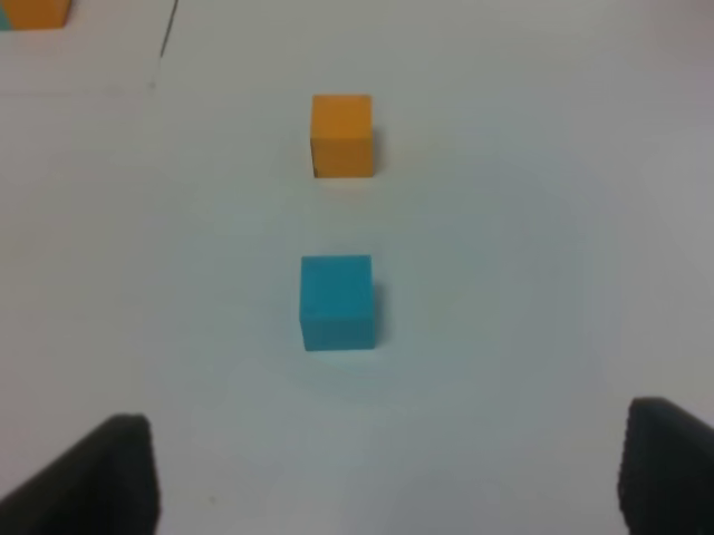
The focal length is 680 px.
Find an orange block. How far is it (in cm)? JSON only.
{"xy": [340, 133], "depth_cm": 45.5}
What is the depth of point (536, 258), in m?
0.45
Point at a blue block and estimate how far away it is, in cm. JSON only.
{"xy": [336, 283], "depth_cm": 38.2}
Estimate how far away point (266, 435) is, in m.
0.38
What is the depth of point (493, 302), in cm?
42.6
